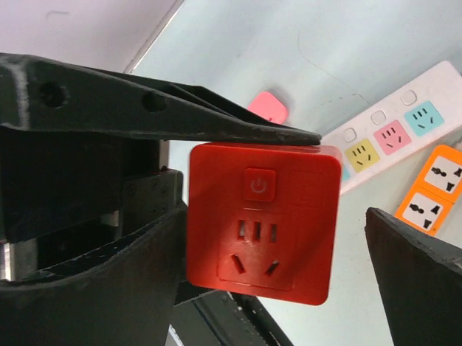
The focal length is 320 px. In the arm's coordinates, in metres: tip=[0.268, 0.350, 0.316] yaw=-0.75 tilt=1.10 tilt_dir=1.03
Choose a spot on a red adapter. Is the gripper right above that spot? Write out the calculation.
Red adapter: pixel (264, 187)
Where the gripper would land: (275, 214)
Gap right in the picture ≈ 0.011 m (measured parallel to the ground, though from here the point appears left of the landing spot)
Gap up in the picture ≈ 0.007 m
Picture right, in the arm's axes = (cos(yaw), sin(yaw)) = (cos(-0.75), sin(-0.75)) = (0.732, -0.682)
Picture up, in the arm's axes = (-sin(yaw), cos(yaw)) = (0.682, 0.732)
Move = gap right × picture right + gap up × picture up = 0.011 × (0.732, -0.682) + 0.007 × (0.682, 0.732) = (0.013, -0.002) m
Target = tip + move = (0.268, 0.350) + (0.013, -0.002) = (0.281, 0.348) m
Distance to move = √(0.013² + (-0.002)²) = 0.013 m
Lined up (within 0.02 m)? 0.013 < 0.02, so yes
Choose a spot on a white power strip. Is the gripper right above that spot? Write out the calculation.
White power strip: pixel (436, 103)
Where the gripper would land: (275, 214)
Gap right in the picture ≈ 0.096 m
Gap up in the picture ≈ 0.143 m
Picture right, in the arm's axes = (cos(yaw), sin(yaw)) = (cos(-0.75), sin(-0.75)) = (0.732, -0.682)
Picture up, in the arm's axes = (-sin(yaw), cos(yaw)) = (0.682, 0.732)
Move = gap right × picture right + gap up × picture up = 0.096 × (0.732, -0.682) + 0.143 × (0.682, 0.732) = (0.168, 0.039) m
Target = tip + move = (0.268, 0.350) + (0.168, 0.039) = (0.436, 0.389) m
Distance to move = √(0.168² + 0.039²) = 0.172 m
Lined up (within 0.02 m)? 0.172 ≥ 0.02, so no
